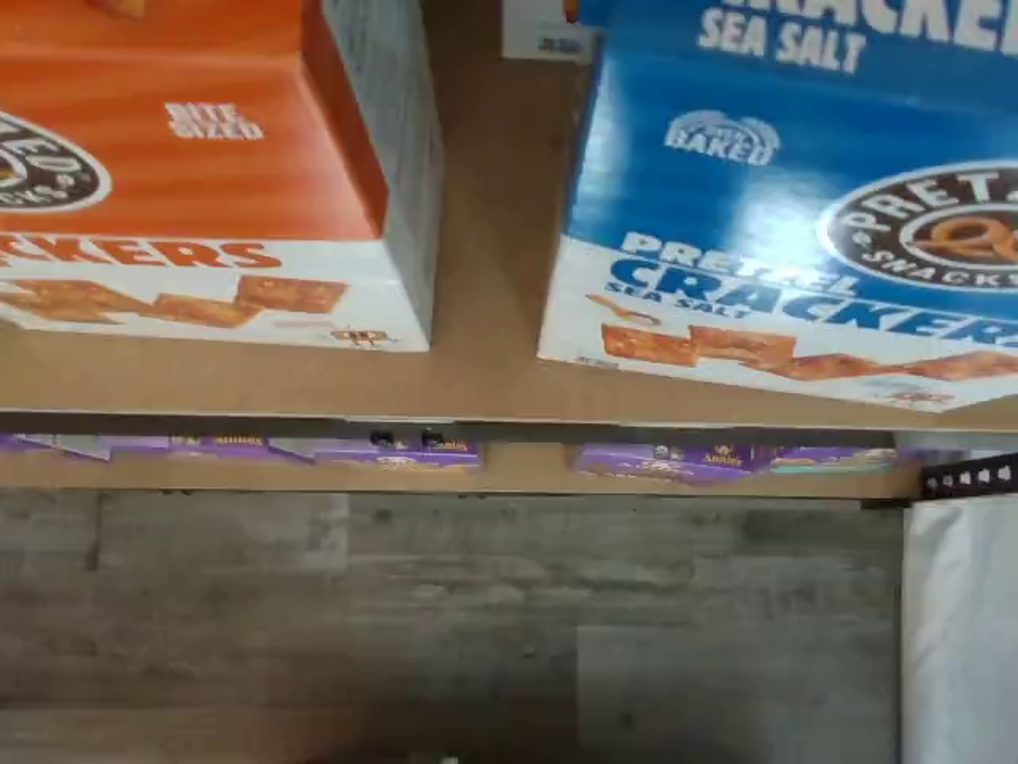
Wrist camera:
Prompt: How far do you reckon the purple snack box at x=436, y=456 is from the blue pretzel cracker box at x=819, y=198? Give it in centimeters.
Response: 65.2

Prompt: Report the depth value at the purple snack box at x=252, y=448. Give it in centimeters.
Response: 80.6

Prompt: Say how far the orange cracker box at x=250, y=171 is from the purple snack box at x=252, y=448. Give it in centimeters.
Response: 67.2

